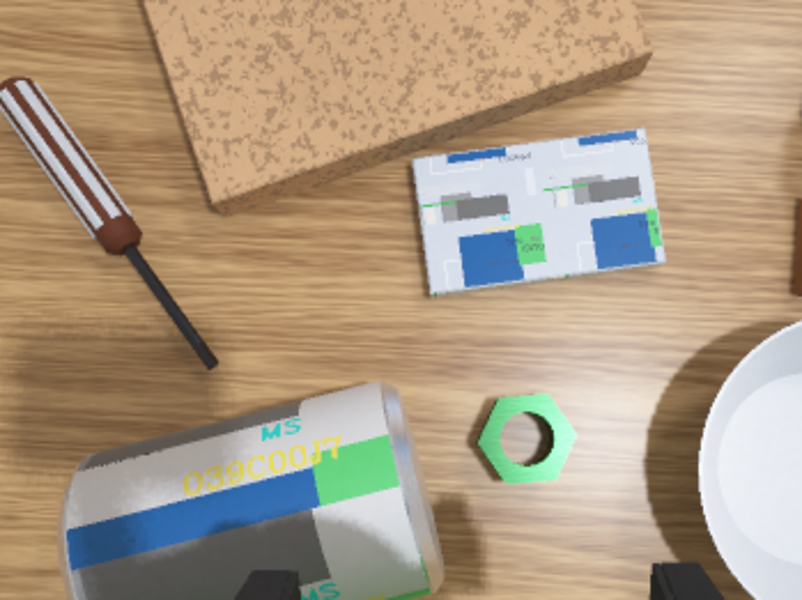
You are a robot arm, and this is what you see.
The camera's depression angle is 81°.
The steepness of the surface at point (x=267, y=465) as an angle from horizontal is 30°.
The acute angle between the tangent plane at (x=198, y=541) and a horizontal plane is 2°.
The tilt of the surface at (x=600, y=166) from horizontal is 0°.
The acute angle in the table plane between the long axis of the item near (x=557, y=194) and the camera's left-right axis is 8°.
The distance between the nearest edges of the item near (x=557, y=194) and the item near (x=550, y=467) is 4 cm.
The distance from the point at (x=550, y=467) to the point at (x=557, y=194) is 10 cm.
